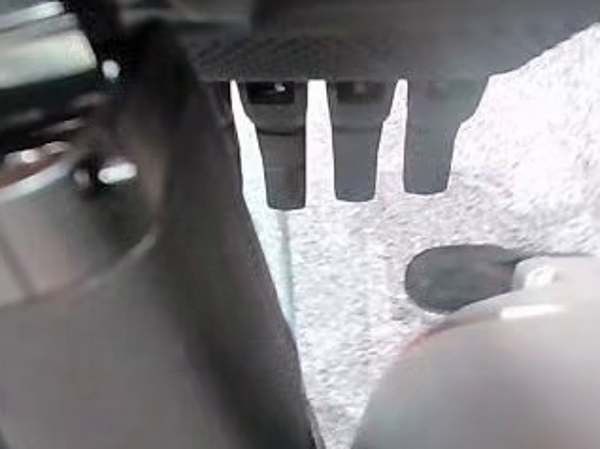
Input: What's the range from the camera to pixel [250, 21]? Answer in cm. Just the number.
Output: 6.6
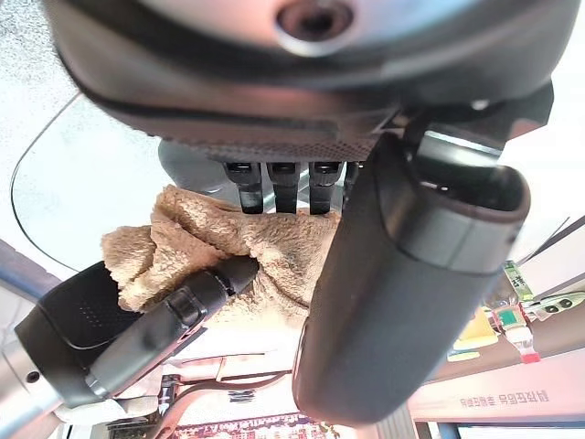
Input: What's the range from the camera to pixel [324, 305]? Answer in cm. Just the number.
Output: 8.7
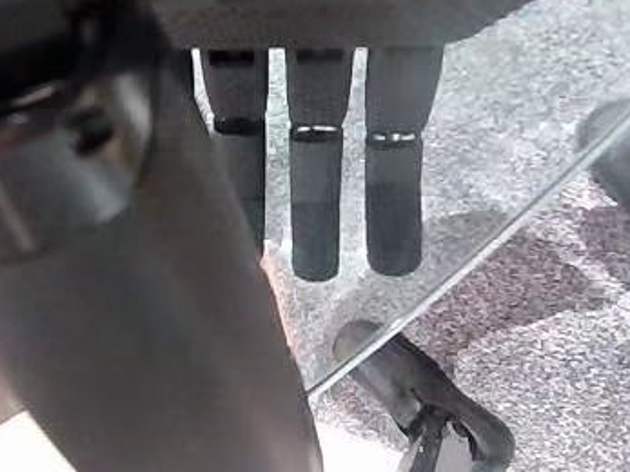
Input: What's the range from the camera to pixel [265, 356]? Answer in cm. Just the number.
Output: 8.6
